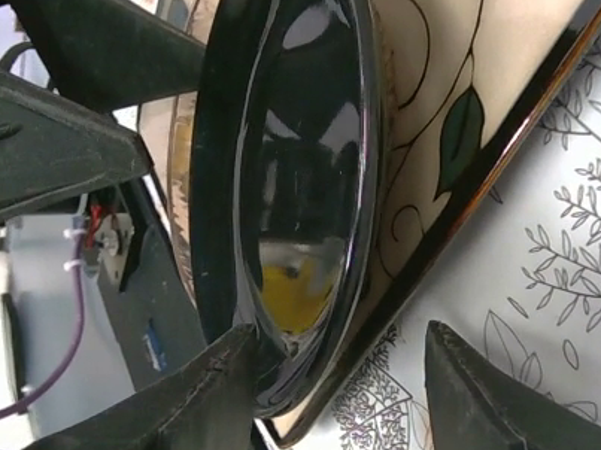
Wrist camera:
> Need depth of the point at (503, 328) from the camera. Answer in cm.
Approximately 15.7 cm.
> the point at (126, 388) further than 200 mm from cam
yes
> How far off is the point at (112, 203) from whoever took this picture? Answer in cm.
It's about 43.2 cm away.
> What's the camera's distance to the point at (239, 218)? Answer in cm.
Around 22.8 cm.
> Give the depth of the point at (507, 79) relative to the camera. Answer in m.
Looks like 0.135 m.
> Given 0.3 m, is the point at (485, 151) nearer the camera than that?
yes
